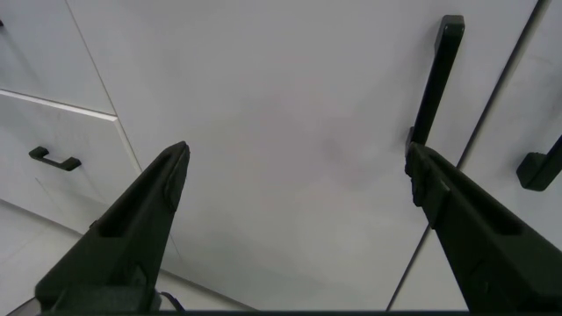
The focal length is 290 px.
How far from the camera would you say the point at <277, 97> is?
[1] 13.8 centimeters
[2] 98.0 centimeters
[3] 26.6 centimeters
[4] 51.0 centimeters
3

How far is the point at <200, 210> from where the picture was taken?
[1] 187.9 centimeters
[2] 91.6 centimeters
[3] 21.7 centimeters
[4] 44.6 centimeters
4

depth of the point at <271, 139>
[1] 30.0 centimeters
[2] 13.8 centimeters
1

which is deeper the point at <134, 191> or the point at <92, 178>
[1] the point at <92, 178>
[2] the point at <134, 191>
1

